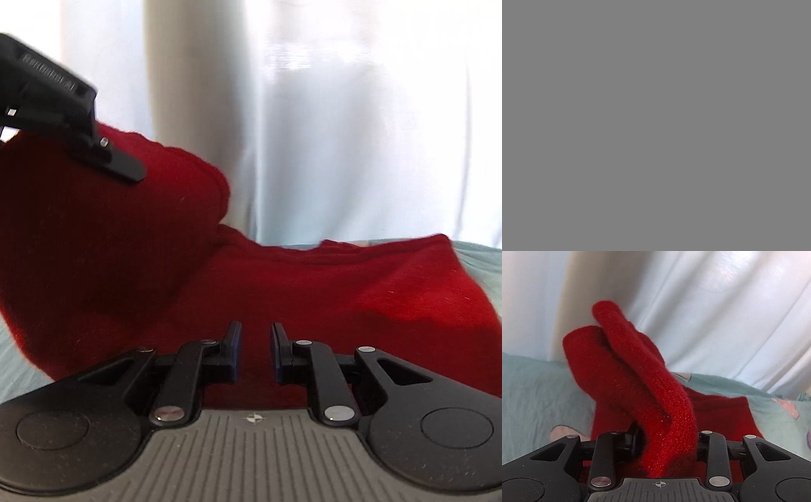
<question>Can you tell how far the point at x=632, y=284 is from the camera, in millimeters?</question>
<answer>308 mm.</answer>
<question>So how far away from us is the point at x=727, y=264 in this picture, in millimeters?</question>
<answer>Estimated at 293 mm.</answer>
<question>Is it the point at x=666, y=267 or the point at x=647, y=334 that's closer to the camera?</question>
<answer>I'd say the point at x=666, y=267.</answer>
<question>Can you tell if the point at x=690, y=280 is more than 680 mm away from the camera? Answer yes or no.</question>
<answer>No</answer>
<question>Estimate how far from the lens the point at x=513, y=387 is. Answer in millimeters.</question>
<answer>277 mm, roughly.</answer>
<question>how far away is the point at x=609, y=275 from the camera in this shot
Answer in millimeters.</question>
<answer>Its depth is about 278 mm.</answer>
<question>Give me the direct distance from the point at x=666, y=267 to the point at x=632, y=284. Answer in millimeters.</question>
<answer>Just about 64 mm.</answer>
